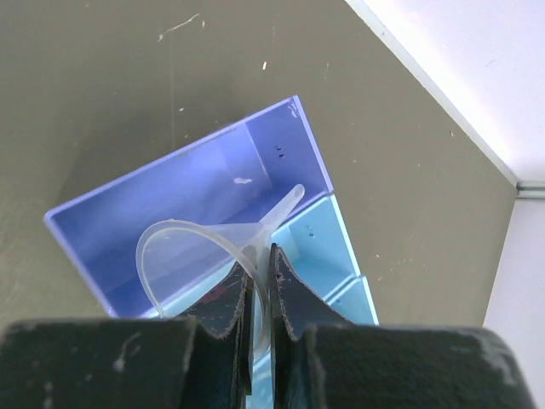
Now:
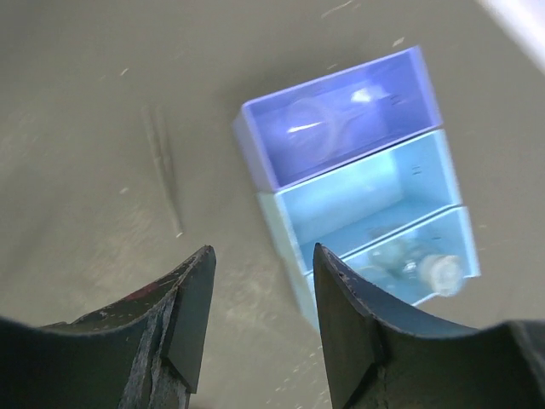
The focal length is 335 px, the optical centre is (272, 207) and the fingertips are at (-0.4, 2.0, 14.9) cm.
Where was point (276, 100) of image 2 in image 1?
[102, 195]
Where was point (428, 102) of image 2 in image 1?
[320, 164]
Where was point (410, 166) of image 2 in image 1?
[305, 226]
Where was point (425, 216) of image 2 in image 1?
[335, 288]
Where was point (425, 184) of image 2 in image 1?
[323, 248]
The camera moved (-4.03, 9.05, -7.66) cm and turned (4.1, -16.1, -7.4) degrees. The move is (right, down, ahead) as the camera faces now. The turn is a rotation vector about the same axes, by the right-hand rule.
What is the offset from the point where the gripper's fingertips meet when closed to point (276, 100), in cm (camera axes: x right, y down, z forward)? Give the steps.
Match in image 1: (102, 195)
Lens distortion: small
With the camera's turn undone = (102, 195) rotated by (-4.1, 16.1, 7.4) degrees = (209, 205)
Disparity in y = 205 − 100 = 105 px
Pixels from centre = 205 − 207 = -2 px
Depth = (focal length × move down − pixels from centre × move ahead) / disparity = (335 × 9.05 − (-2) × (-7.66)) / 105 = (3031.75 − 15.32) / 105 = 3016.43 / 105 = 28.7 cm
Right of the camera = (x − centre x) × depth / focal length = (276 − 272) × 28.7 / 335 = 0.3 cm
Down from the camera = (y − centre y) × depth / focal length = (100 − 207) × 28.7 / 335 = -9.2 cm
From the fingertips = (right, down, depth) − fingertips = (0.3, -9.2, 28.7) − (-0.4, 2.0, 14.9) = (0.7, -11.2, 13.8) cm
Would closing now pinch that exact spot? no
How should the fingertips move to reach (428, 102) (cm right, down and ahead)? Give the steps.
Match in image 1: (320, 164)
Lens distortion: small
With the camera's turn undone = (320, 164) rotated by (-4.1, 16.1, 7.4) degrees = (426, 199)
Disparity in y = 199 − 102 = 97 px
Pixels from centre = 199 − 207 = -8 px
Depth = (focal length × move down − pixels from centre × move ahead) / disparity = (335 × 9.05 − (-8) × (-7.66)) / 97 = (3031.75 − 61.28) / 97 = 2970.47 / 97 = 30.6 cm
Right of the camera ≈ 14.4 cm
Down from the camera ≈ -9.7 cm
From the fingertips = (right, down, depth) − fingertips = (14.4, -9.7, 30.6) − (-0.4, 2.0, 14.9) = (14.8, -11.7, 15.7) cm
Would closing now pinch that exact spot? no
